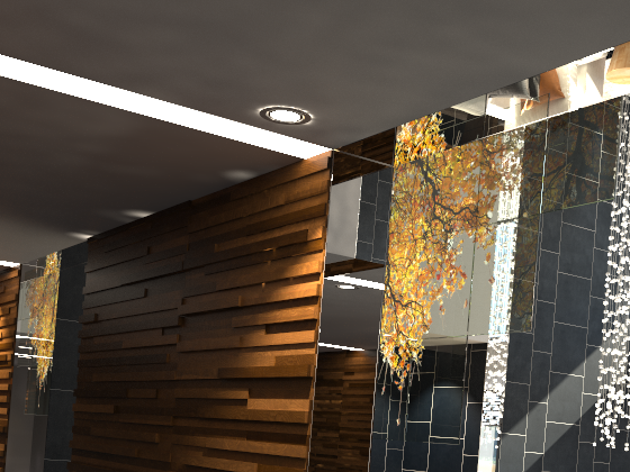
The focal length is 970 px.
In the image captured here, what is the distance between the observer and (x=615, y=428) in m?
11.1

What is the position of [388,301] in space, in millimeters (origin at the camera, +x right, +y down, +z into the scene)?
(425, 381, 5627)

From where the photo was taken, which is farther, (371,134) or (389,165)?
(389,165)

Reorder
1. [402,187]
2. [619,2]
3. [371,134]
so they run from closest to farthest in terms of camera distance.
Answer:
[619,2], [371,134], [402,187]

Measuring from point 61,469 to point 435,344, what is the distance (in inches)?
150

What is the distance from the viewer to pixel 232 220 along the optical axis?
4.71 meters

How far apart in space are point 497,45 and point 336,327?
4.69 ft

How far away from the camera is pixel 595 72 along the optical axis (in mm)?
3069

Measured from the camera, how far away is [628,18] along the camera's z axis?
2.71m

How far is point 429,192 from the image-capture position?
217 inches

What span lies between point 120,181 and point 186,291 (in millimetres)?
618

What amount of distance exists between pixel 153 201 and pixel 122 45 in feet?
6.81

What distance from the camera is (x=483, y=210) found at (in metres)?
5.09

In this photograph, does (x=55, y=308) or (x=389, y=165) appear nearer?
(x=389, y=165)

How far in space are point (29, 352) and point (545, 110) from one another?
5.31 m

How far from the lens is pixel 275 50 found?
3.14 meters

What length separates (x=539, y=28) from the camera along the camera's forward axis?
282cm

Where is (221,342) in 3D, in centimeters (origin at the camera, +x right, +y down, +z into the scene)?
(-44, 50, 456)

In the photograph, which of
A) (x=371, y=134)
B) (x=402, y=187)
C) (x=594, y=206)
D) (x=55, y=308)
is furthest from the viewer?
(x=594, y=206)

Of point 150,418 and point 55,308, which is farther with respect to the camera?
point 55,308

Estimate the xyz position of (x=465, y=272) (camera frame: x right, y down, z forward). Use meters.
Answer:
(0.78, 0.19, 5.11)

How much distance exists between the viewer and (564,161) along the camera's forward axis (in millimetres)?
4672

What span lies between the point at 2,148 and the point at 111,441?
6.20ft
